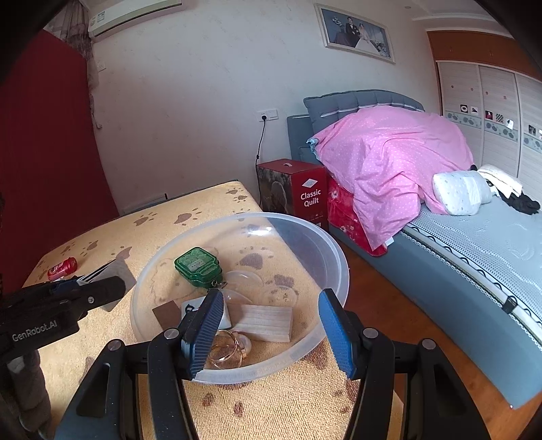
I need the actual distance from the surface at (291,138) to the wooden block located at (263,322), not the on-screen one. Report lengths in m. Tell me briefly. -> roughly 1.72 m
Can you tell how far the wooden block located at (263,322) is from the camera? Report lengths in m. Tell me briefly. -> 0.17 m or so.
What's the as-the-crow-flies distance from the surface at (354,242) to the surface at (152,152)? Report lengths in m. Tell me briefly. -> Estimated: 1.58 m.
